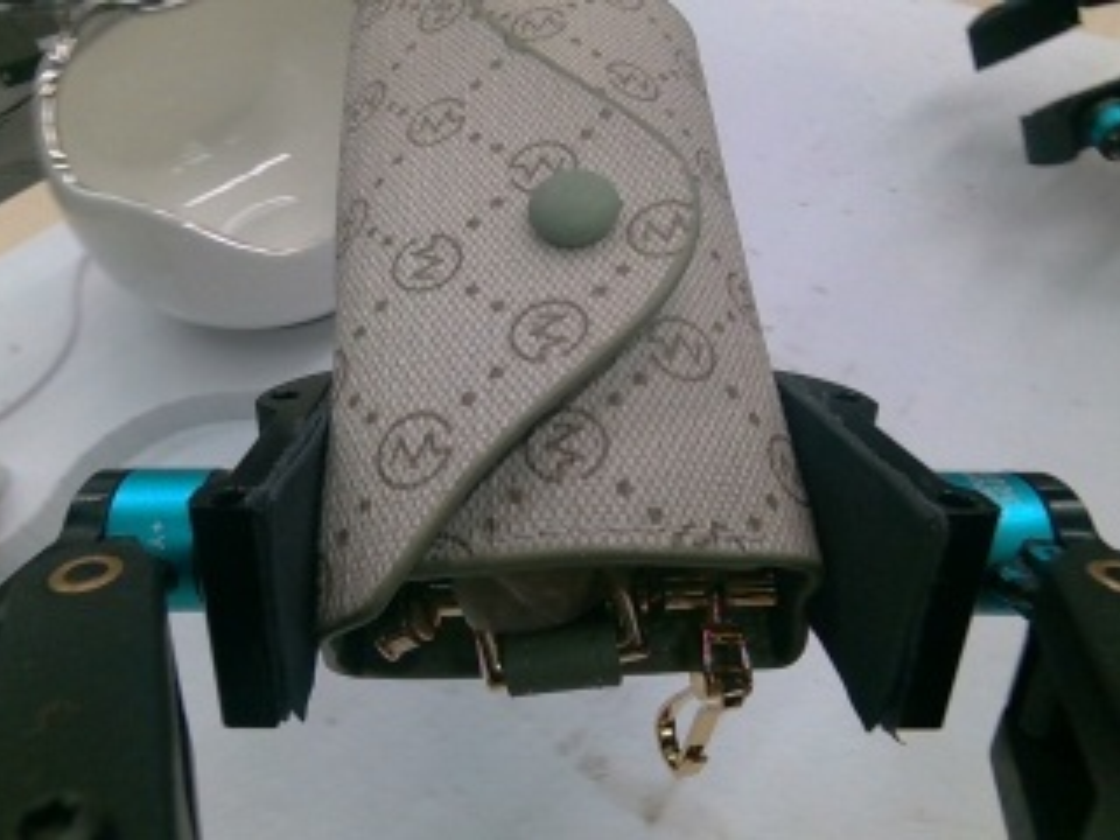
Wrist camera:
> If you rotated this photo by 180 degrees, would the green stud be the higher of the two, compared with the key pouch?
no
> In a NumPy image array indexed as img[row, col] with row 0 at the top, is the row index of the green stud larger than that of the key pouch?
no
